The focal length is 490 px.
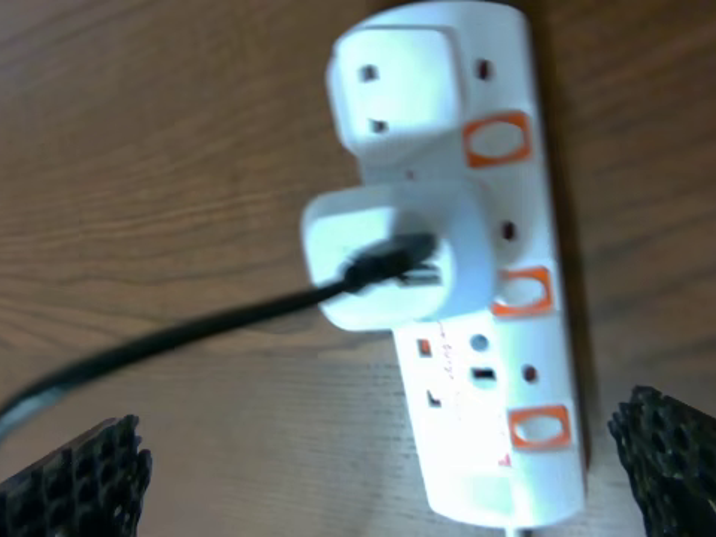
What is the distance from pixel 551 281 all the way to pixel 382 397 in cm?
10.9

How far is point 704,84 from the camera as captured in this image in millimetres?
154

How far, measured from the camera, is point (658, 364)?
183mm

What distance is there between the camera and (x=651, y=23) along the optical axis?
15.7cm

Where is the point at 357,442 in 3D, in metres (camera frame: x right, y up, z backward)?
(0.000, -0.093, -0.260)

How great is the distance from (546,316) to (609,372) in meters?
0.042

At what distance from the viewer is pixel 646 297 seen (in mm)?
179

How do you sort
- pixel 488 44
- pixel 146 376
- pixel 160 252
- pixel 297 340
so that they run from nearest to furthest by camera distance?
pixel 488 44 < pixel 297 340 < pixel 160 252 < pixel 146 376

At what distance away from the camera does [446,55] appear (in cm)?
15.8

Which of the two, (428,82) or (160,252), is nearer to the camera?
(428,82)

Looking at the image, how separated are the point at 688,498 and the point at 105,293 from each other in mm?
339

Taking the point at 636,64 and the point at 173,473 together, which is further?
the point at 173,473

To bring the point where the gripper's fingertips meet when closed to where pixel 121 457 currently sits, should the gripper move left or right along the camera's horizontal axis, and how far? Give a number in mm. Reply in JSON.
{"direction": "left", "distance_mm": 46}

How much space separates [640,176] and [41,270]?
38.4 centimetres

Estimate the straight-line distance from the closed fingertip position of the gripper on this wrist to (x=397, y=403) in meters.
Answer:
0.151

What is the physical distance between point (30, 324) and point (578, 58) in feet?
1.369

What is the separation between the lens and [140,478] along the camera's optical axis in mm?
101

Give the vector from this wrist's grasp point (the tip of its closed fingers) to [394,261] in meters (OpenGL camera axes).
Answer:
(0.009, 0.036, -0.032)

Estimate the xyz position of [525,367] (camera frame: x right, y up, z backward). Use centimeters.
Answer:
(6.3, -3.7, -18.1)

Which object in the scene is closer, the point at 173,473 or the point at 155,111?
the point at 155,111

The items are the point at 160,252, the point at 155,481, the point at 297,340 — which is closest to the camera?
the point at 297,340

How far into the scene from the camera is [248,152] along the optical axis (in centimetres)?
24.2

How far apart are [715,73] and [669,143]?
2.4 cm

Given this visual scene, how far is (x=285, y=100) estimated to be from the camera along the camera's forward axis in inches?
8.83

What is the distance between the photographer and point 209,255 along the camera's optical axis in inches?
10.75

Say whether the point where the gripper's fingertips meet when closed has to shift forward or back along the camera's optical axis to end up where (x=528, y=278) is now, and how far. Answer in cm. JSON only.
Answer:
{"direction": "forward", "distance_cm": 7.9}

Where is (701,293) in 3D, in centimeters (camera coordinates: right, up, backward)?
(12.3, -0.9, -17.0)
